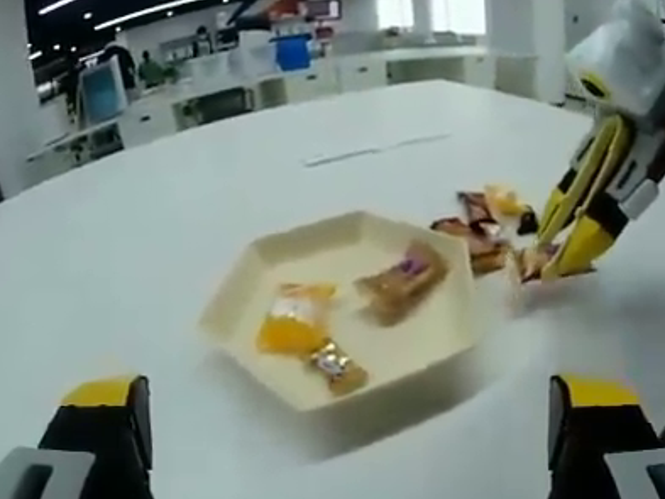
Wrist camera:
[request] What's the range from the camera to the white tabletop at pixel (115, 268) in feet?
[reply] 1.3 ft
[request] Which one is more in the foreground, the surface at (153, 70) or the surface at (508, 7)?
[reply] The surface at (508, 7)
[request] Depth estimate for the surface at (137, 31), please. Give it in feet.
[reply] 15.5 ft
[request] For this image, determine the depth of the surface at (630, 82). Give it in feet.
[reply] 0.5 ft
